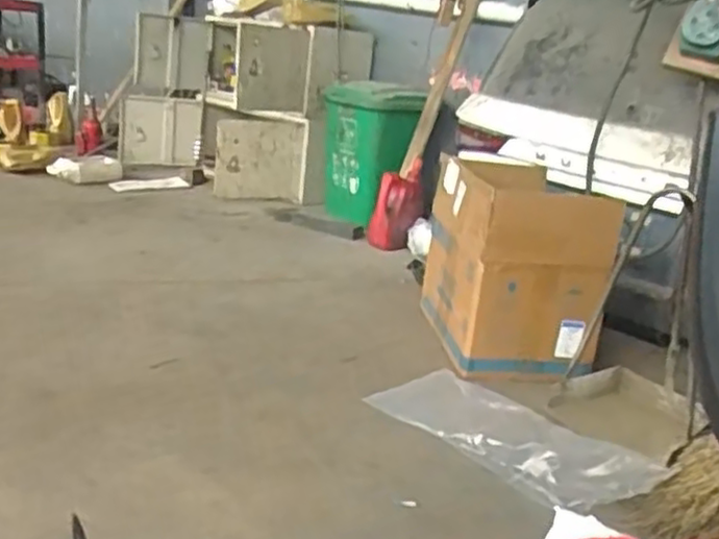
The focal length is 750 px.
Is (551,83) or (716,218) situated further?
(551,83)

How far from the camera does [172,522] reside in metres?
1.185

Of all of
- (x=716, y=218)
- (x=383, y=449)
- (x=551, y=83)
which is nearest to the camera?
(x=716, y=218)

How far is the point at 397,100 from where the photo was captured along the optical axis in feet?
9.381

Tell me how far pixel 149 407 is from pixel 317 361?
463 mm

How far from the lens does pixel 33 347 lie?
1726mm

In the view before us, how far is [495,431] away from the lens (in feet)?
4.849

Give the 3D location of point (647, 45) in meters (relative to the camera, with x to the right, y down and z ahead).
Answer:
(0.843, -0.655, 2.190)

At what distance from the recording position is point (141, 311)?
197.6 centimetres

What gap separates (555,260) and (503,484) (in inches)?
22.44

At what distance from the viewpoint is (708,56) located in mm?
1919

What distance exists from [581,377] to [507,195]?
0.476 m

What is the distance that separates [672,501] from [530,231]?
2.076 ft

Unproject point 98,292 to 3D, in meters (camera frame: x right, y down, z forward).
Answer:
(-0.724, 0.064, 2.079)

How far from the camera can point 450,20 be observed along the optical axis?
110.60 inches

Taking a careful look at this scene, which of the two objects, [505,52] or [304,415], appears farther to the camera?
[505,52]

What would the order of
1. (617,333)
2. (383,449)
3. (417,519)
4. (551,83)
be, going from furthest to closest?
(551,83) → (617,333) → (383,449) → (417,519)

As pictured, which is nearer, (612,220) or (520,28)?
(612,220)

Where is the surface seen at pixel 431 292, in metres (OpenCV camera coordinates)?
(0.205, 0.065, 2.120)

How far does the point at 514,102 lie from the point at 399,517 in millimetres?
1745

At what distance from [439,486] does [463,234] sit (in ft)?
2.283

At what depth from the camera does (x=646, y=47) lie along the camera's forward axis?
2198 millimetres

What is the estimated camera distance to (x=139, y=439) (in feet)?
4.637
